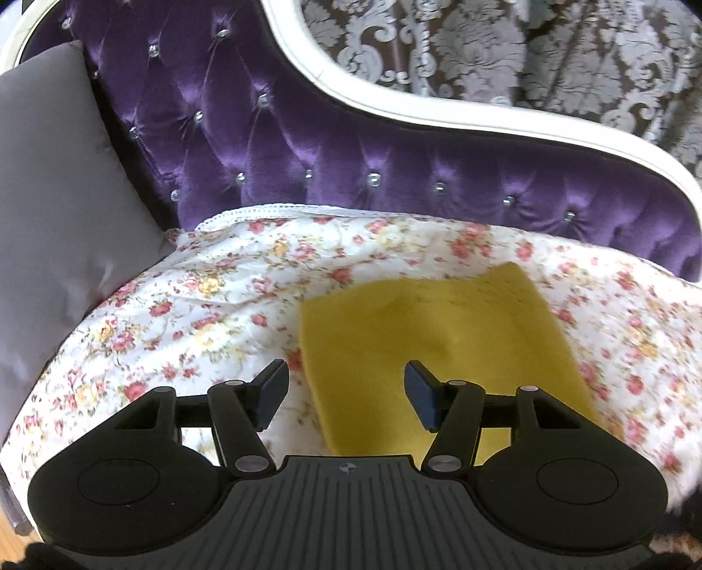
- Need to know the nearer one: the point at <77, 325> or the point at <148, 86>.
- the point at <77, 325>
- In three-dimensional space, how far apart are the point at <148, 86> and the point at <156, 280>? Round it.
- roughly 11 inches
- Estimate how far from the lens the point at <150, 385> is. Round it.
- roughly 9 inches
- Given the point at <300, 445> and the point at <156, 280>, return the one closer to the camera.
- the point at <300, 445>
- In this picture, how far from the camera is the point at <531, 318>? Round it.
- roughly 9 inches
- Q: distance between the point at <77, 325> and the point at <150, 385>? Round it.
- roughly 5 inches
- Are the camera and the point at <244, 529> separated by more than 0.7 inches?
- yep
